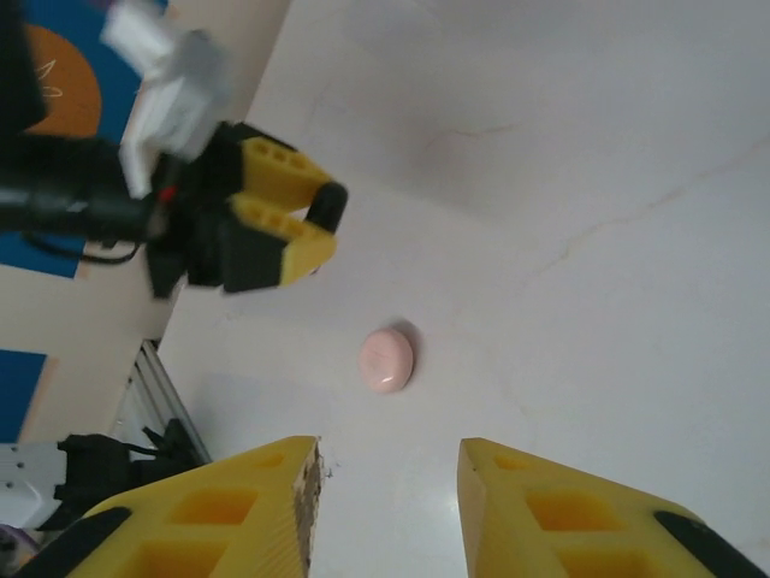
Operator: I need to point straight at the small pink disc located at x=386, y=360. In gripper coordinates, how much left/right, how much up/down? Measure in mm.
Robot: left by 1, down by 130
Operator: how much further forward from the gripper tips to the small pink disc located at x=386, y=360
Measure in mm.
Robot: 218
